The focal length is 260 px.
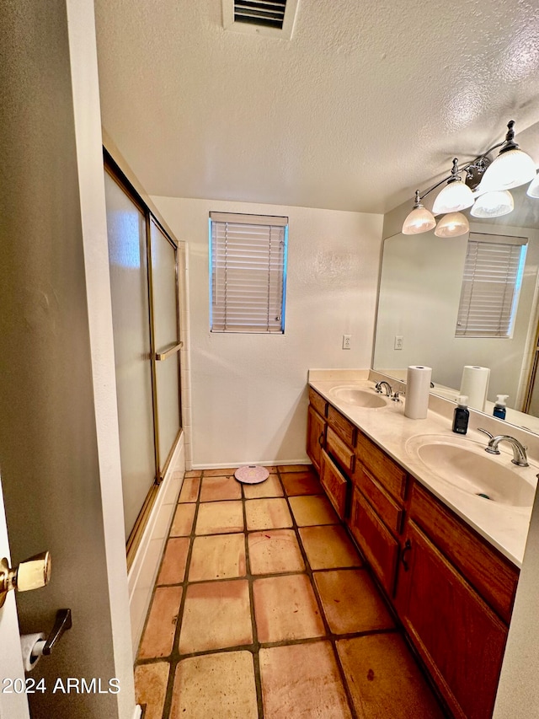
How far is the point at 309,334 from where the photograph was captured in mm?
2217

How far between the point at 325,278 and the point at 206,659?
7.48 feet

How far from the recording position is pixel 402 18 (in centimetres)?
77

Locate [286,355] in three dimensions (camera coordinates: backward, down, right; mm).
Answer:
(-2221, -36, 146)

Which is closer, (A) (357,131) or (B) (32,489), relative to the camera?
(B) (32,489)

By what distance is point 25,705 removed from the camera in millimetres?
425

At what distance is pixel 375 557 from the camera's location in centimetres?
125

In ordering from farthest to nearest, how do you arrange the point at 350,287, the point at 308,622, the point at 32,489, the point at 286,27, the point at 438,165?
the point at 350,287 > the point at 438,165 > the point at 308,622 > the point at 286,27 > the point at 32,489

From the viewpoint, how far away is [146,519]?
47.7 inches

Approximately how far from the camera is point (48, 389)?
552 millimetres

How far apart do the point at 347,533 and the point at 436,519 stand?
969 mm

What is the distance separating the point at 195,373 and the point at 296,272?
1.16 m

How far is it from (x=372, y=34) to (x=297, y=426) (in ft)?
7.31

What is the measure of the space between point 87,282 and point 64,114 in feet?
1.05

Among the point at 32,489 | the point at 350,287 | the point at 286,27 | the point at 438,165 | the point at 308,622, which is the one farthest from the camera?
the point at 350,287

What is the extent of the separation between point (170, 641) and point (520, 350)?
1.99 m

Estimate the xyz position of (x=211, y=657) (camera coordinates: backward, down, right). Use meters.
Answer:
(-1.04, 1.18, -0.23)

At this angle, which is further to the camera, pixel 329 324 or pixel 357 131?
pixel 329 324

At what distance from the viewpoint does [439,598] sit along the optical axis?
2.83 ft

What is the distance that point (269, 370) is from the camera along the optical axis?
7.29 feet

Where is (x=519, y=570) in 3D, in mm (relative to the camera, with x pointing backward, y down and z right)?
(-640, 513, 608)

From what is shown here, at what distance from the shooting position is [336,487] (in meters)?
1.67

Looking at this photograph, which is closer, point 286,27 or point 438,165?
point 286,27
